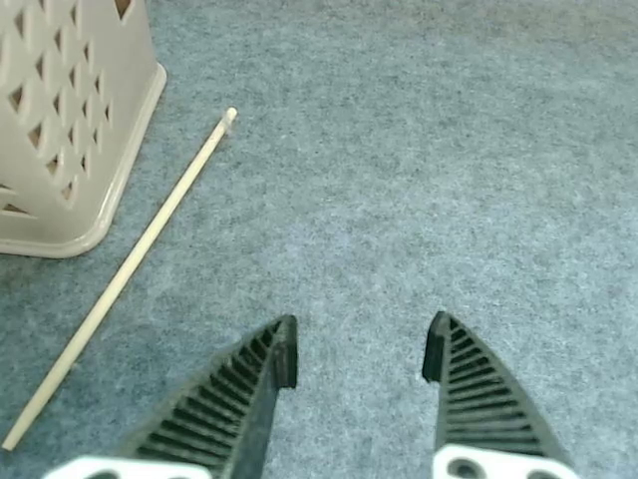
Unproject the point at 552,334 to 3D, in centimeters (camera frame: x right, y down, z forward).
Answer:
(10.2, 4.3, 20.7)

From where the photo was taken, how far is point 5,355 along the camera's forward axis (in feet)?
0.585

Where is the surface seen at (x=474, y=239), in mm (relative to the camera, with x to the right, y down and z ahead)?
(75, -1, 232)

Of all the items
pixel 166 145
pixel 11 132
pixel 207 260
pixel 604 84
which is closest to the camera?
pixel 11 132

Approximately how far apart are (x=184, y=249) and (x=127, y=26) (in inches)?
4.45

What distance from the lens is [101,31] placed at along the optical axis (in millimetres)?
193

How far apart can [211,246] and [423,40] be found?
22.4 cm

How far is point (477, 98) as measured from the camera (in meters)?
0.297

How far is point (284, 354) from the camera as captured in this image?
0.368 ft

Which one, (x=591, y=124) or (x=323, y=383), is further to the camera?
(x=591, y=124)

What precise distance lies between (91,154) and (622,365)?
253 mm

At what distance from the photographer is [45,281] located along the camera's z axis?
0.197m

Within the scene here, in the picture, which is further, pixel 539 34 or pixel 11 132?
pixel 539 34

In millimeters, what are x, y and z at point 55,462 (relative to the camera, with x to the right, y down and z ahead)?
(-98, 80, 160)

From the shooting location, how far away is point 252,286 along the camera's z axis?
205 mm

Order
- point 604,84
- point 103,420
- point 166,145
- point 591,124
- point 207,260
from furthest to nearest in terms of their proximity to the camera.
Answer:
point 604,84 → point 591,124 → point 166,145 → point 207,260 → point 103,420

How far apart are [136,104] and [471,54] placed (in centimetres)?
23.0

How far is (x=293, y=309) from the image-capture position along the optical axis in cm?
20.1

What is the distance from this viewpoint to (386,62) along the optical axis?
0.309m

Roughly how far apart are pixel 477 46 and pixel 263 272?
24.2 centimetres

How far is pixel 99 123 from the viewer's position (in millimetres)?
203

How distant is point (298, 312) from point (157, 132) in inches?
5.31

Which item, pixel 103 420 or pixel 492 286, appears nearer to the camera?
pixel 103 420
